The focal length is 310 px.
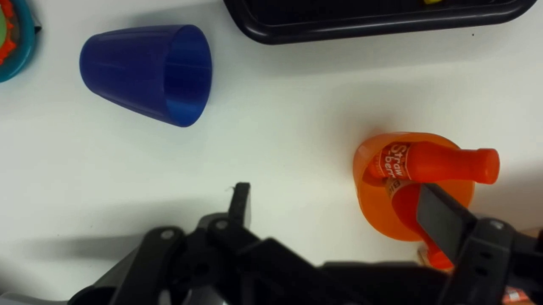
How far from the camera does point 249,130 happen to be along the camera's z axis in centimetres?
28.6

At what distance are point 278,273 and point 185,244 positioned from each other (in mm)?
41

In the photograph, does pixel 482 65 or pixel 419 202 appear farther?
pixel 482 65

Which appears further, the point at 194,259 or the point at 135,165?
the point at 135,165

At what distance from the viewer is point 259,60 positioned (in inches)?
10.69

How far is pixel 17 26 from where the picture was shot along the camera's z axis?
0.845 feet

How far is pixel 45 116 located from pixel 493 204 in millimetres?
427

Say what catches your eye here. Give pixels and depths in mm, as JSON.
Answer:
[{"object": "blue cup", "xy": [127, 70], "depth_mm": 216}]

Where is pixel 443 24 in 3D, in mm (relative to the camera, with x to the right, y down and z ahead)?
(130, -98, 236)

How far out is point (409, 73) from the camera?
0.27 meters

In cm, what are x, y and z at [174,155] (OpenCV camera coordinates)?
(-9.2, 0.2, 29.4)

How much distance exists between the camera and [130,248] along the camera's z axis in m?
0.32

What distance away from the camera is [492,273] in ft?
0.28

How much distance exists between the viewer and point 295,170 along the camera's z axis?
11.57 inches

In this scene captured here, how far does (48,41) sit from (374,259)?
36.5cm

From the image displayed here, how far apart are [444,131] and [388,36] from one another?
9.9 cm

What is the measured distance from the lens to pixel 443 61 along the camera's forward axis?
267 millimetres
